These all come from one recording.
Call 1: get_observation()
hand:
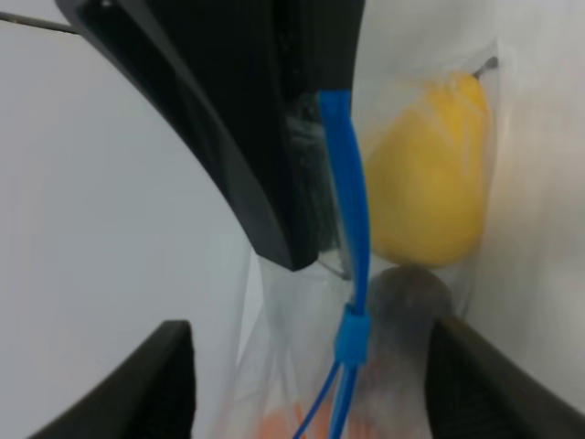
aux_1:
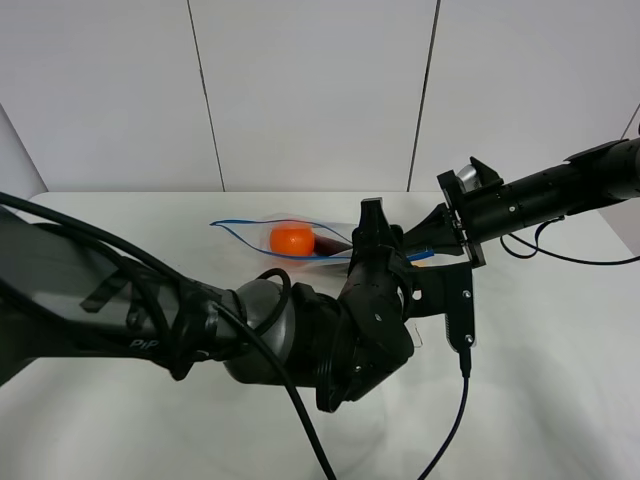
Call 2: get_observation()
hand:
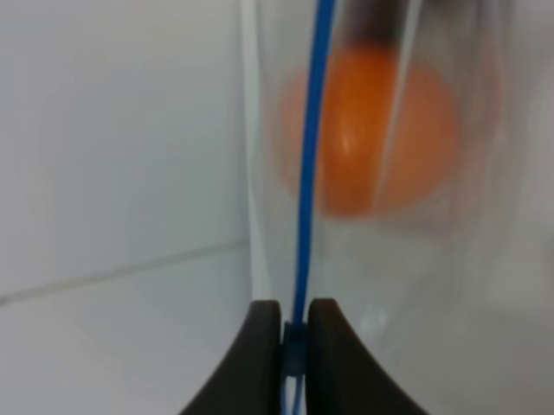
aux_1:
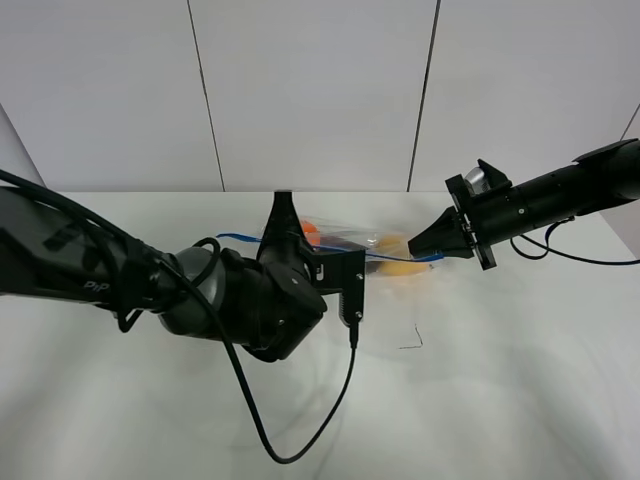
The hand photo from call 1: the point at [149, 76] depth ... 11.4 cm
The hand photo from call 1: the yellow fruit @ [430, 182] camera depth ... 20.5 cm
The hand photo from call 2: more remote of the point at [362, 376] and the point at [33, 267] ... the point at [33, 267]
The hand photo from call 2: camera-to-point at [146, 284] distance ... 48.7 cm
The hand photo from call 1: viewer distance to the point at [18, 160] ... 39.2 cm
